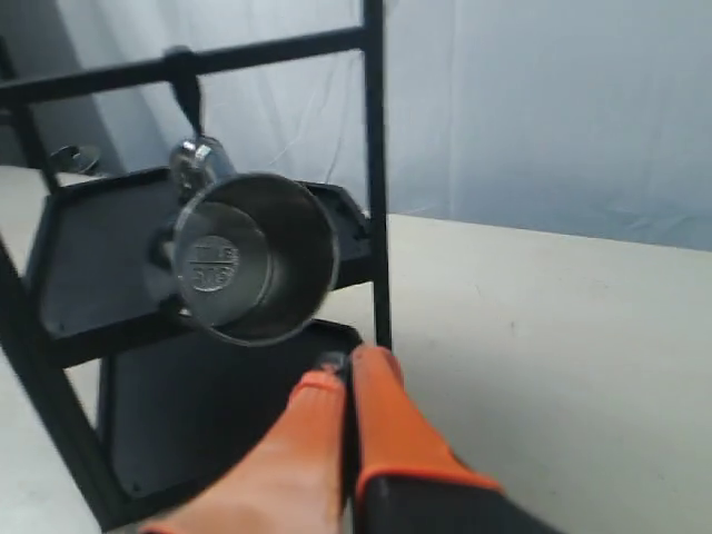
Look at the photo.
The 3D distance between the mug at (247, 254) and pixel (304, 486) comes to 265 millimeters.
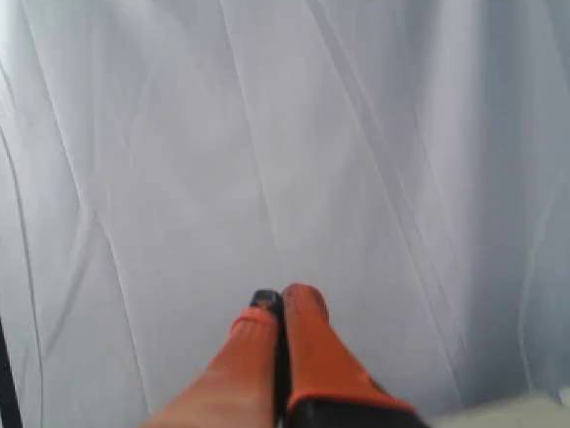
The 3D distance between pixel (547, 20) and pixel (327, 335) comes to 727 millimeters.
